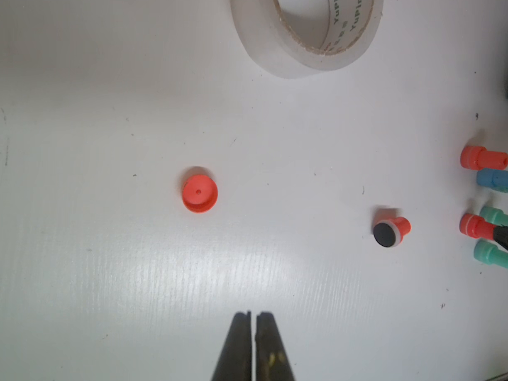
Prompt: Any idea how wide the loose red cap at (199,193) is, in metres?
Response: 0.027 m

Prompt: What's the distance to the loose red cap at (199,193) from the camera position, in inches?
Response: 8.1 in

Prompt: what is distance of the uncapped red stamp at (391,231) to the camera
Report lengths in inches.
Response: 10.6 in

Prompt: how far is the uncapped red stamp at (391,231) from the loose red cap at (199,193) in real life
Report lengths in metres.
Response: 0.188 m

